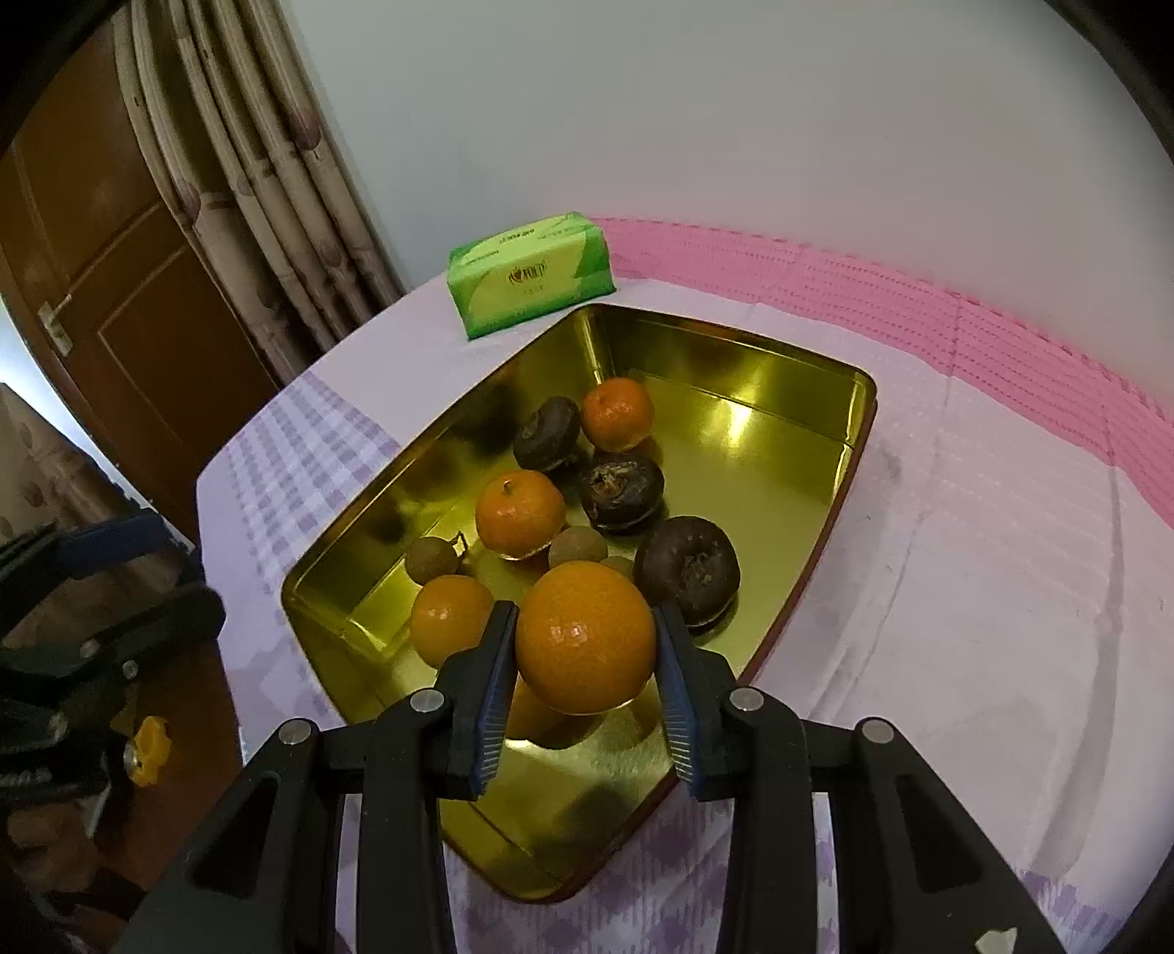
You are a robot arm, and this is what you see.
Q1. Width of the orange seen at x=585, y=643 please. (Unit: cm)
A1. 3.3 cm

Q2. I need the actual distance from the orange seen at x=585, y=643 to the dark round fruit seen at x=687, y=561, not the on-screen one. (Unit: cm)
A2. 7.0 cm

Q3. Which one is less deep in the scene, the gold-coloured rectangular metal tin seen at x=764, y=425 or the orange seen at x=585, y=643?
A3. The orange

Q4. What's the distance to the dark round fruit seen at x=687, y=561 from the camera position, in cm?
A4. 15.5 cm

